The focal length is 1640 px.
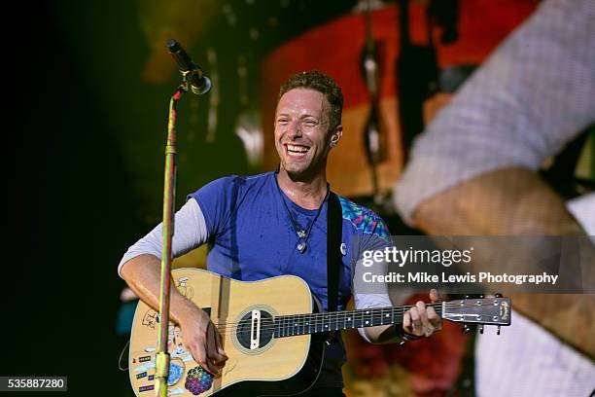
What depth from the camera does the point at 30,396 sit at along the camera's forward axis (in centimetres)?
951

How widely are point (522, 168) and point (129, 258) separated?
298 cm

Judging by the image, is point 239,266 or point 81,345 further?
point 81,345

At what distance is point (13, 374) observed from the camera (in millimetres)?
9727

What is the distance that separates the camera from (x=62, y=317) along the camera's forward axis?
32.5 feet

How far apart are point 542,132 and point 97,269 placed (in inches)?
110

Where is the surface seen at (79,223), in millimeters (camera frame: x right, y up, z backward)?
(-1340, -152, -10086)

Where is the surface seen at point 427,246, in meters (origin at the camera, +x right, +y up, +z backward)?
(0.71, -0.26, -8.97)

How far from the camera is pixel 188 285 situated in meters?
6.91

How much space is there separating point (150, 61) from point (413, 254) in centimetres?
233

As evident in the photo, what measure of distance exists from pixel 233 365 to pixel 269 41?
3.77m

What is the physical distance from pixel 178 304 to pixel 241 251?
507 millimetres

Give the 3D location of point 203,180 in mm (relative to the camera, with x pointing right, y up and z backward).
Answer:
(-560, 107, -9812)

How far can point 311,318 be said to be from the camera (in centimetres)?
651

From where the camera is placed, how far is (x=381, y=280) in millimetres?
7078

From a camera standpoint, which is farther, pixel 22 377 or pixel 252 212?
pixel 22 377

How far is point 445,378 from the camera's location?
29.8 ft

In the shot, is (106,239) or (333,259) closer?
(333,259)

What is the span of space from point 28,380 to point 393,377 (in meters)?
2.15

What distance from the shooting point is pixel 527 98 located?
9187mm

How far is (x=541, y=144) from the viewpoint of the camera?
912cm
